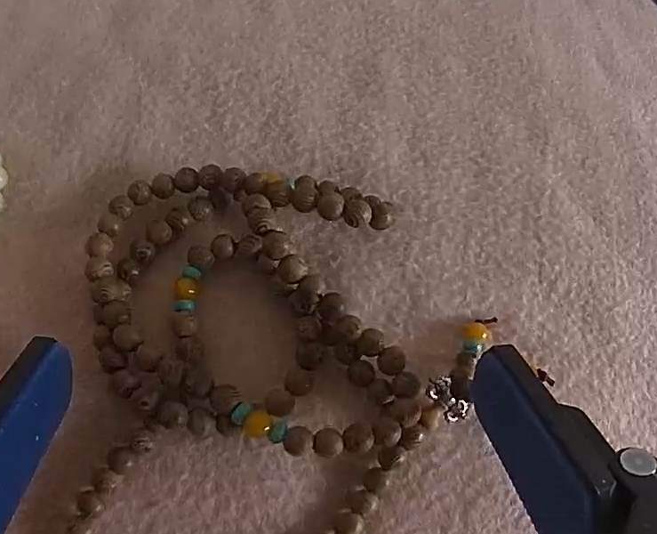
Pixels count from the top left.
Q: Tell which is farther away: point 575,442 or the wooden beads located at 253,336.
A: The wooden beads located at 253,336.
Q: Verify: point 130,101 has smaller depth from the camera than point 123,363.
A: Nope.
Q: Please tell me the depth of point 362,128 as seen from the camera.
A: About 6.5 inches.
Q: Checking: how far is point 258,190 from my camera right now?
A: About 5.4 inches.
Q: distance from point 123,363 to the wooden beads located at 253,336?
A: About 1.3 inches.
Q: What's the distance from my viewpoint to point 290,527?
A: About 4.6 inches.
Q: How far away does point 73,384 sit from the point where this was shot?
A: About 4.7 inches.
